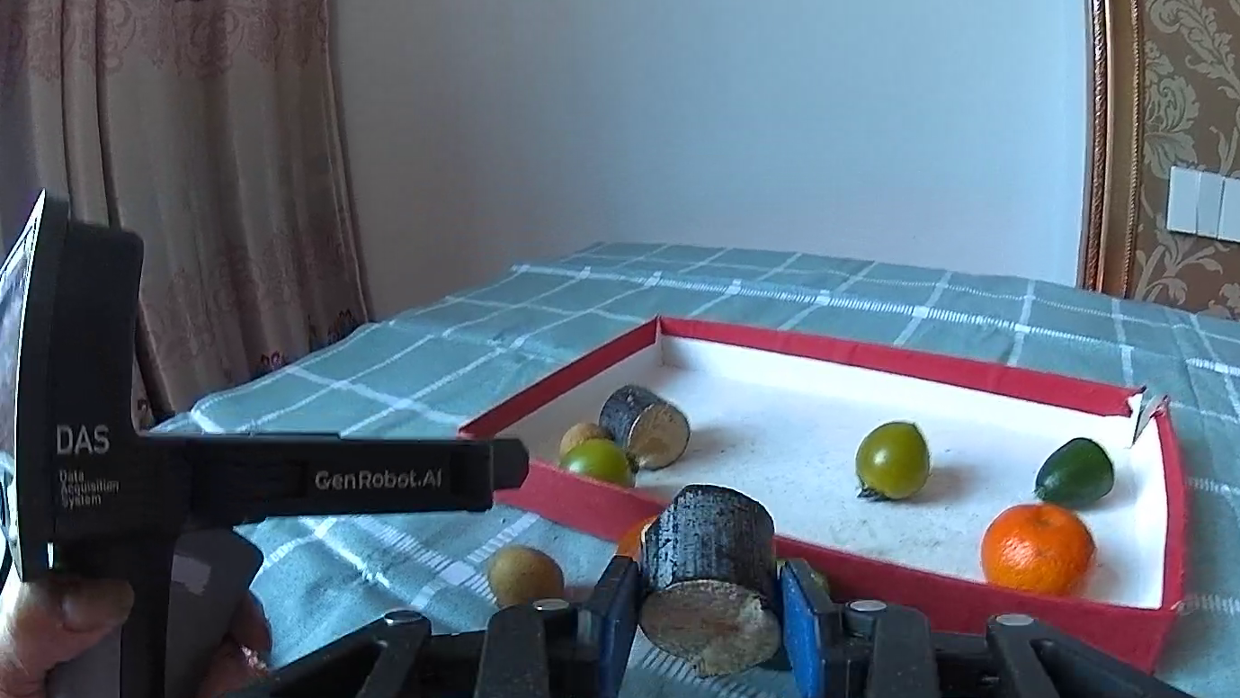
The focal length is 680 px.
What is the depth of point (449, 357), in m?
0.50
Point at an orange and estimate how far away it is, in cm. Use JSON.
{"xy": [1037, 545], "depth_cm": 21.6}
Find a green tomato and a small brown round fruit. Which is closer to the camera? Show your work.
Green tomato: at (892, 460), depth ~ 28.9 cm
Small brown round fruit: at (522, 574), depth ~ 23.7 cm
Comparison: 23.7 < 28.9
Closer to the camera: small brown round fruit
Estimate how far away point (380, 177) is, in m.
1.06
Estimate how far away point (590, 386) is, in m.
0.39
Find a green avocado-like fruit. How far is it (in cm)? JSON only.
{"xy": [1076, 477], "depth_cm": 27.2}
